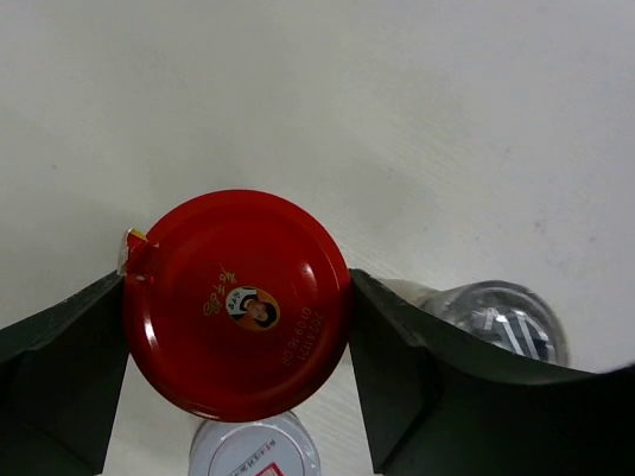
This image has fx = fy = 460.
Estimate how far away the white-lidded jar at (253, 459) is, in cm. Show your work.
Actual size ≈ 6.0 cm
Endpoints: (190, 459), (318, 459)
Apparent size = 318 − 190 = 128 px
Depth = focal length × actual size / apparent size = 460 × 6.0 / 128 = 21.6 cm
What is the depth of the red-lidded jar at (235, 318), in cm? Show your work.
Actual size ≈ 6.5 cm
Endpoints: (235, 190), (235, 420)
Apparent size = 420 − 190 = 230 px
Depth = focal length × actual size / apparent size = 460 × 6.5 / 230 = 13.0 cm
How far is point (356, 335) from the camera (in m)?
0.134
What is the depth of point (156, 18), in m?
0.328
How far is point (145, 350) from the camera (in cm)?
12.8
